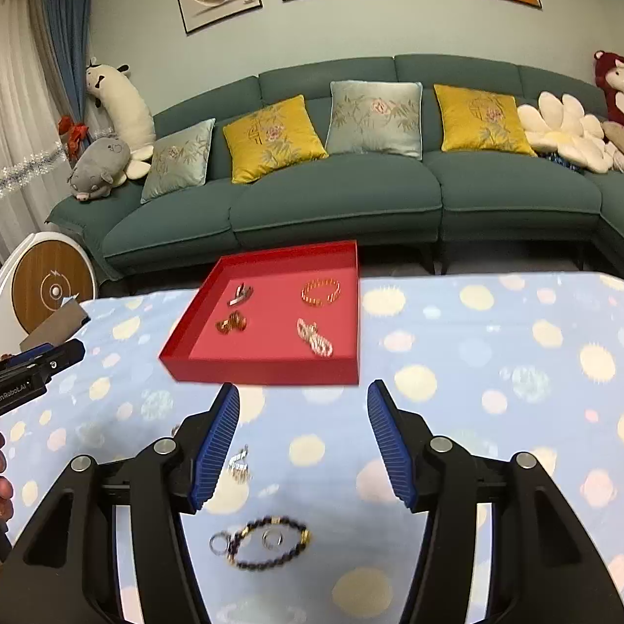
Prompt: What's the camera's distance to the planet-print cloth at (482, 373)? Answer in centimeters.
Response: 28.4 centimeters.

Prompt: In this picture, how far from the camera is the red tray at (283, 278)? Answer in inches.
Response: 20.2 inches.

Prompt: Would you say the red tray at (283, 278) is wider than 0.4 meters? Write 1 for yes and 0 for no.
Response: 0

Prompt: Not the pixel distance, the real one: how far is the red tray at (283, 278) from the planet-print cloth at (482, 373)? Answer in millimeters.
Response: 346 millimeters.

